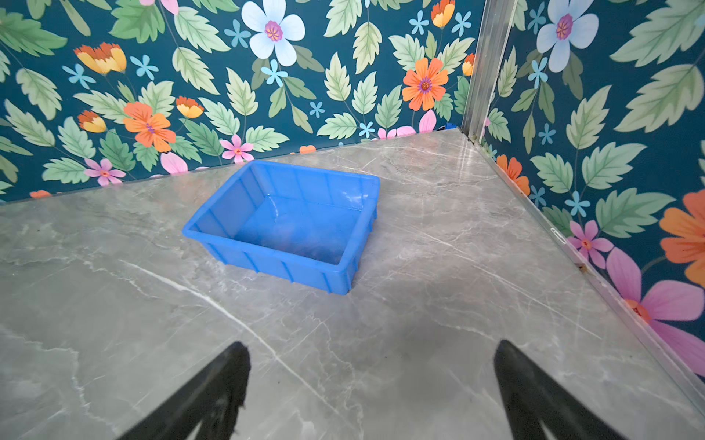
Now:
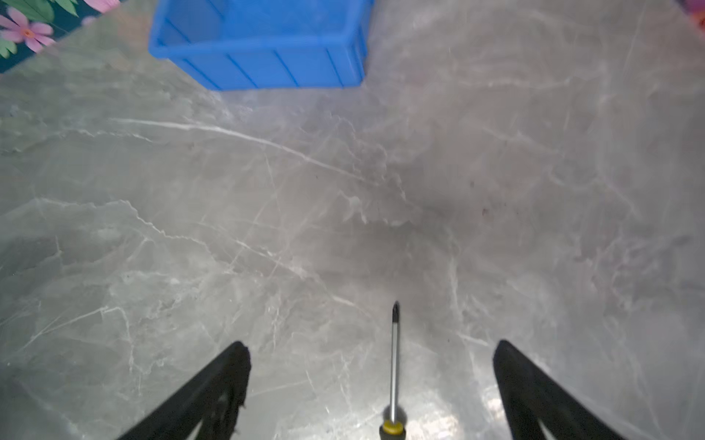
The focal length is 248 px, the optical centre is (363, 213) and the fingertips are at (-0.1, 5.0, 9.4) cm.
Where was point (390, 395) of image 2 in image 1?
out of view
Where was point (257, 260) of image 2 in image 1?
out of view
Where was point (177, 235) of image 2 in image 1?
[100, 415]
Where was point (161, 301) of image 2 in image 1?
out of view
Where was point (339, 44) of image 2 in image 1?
[333, 271]
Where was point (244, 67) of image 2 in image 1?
[253, 260]
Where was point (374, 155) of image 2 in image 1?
[342, 373]
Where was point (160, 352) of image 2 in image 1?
out of view
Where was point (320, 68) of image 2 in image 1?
[314, 278]
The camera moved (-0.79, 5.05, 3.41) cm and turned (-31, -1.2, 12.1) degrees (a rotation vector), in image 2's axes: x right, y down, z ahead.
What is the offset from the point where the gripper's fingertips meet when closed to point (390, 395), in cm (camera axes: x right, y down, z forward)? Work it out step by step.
In image 1: out of view, so can't triangulate
Depth by eye ≈ 17.8 cm
Right of the camera ≈ 1.9 cm
Down from the camera ≈ 12.3 cm
Offset = (right, down, depth) - fingertips = (1.9, 12.3, 17.8) - (-0.1, 5.0, 9.4) = (2.0, 7.3, 8.4) cm
Between the fingers? no
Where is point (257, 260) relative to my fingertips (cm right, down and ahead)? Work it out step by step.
In image 1: out of view, so can't triangulate
Depth by eye ≈ 22.0 cm
Right of the camera ≈ -9.5 cm
Down from the camera ≈ 3.9 cm
Offset = (right, down, depth) - fingertips = (-9.5, 3.9, 22.0) - (-0.1, 5.0, 9.4) = (-9.4, -1.1, 12.6) cm
Between the fingers? no
